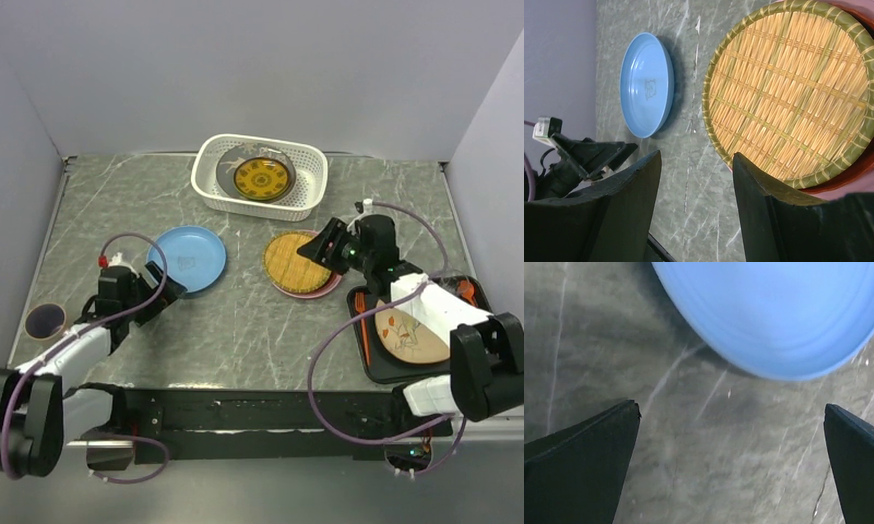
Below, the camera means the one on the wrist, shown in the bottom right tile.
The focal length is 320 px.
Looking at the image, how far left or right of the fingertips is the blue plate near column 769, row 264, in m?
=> Right by 0.020 meters
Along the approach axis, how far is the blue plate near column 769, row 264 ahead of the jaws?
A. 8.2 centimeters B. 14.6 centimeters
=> A
